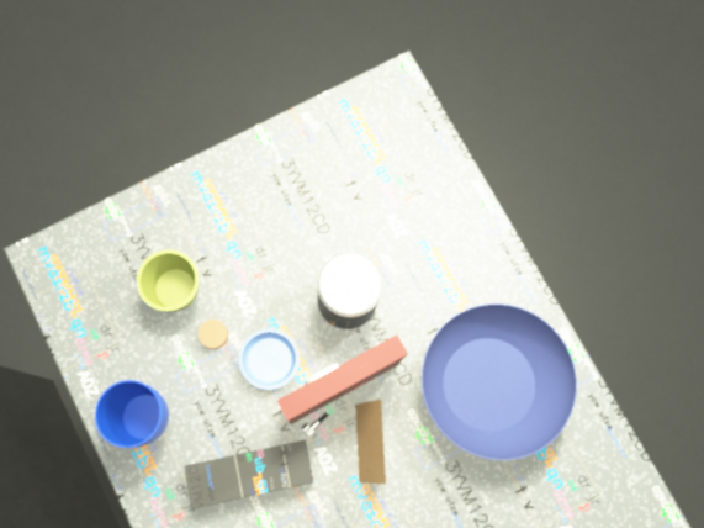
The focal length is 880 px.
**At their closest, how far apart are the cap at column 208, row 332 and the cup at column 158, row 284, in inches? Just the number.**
1.1

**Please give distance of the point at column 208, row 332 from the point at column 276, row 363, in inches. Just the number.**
3.6

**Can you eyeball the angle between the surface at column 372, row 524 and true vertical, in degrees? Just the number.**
90

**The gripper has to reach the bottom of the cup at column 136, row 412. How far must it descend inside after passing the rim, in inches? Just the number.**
3.8

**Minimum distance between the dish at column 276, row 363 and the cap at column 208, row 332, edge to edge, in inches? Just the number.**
0.9

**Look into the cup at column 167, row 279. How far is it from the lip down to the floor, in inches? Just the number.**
2.2

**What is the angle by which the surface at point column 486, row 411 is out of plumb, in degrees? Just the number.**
90

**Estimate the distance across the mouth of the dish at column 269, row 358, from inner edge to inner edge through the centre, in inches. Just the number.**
2.6

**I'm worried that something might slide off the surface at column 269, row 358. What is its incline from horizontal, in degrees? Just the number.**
0

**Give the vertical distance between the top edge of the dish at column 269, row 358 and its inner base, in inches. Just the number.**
0.6

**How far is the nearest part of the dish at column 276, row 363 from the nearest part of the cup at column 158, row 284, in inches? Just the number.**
3.1

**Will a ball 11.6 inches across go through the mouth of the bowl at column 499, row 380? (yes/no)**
no

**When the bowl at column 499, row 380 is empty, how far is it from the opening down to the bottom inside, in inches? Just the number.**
2.4

